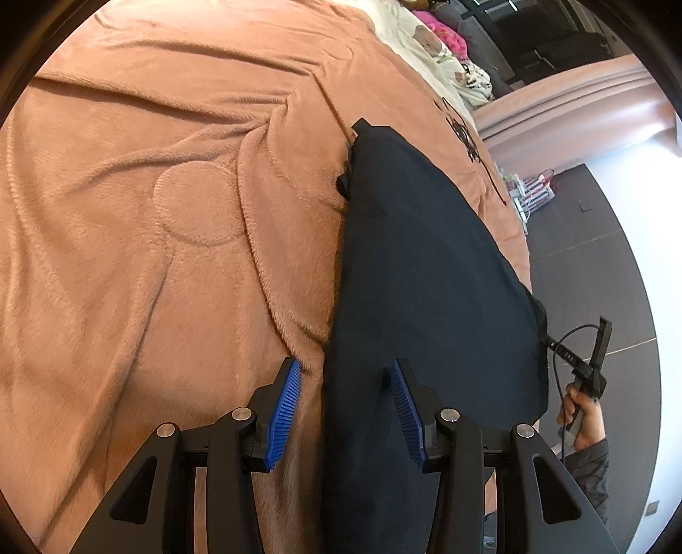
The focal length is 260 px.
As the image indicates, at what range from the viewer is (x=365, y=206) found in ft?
0.497

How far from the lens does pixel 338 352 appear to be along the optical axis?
0.113 metres

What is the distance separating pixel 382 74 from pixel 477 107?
123.8 cm

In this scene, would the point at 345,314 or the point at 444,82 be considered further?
the point at 444,82

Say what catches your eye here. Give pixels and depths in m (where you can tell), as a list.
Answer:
- pants [426, 277]
- bare brown blanket [149, 256]: 0.080 m

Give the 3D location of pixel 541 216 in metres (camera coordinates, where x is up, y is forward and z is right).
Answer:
(0.491, 1.272, 1.275)

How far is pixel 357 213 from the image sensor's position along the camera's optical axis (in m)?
0.149

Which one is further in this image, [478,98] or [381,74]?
[478,98]

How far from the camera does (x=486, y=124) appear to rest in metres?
1.047

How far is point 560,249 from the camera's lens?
1136mm

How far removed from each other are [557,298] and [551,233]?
1.364ft

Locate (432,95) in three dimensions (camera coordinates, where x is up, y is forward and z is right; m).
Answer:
(0.465, 0.459, 0.212)

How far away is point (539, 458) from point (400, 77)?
1.784 ft

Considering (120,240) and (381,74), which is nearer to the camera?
(120,240)

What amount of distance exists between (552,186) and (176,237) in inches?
77.20

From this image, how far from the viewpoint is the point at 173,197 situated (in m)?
0.092

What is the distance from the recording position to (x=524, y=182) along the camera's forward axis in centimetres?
123.9

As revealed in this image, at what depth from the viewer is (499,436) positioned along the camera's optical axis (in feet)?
0.202
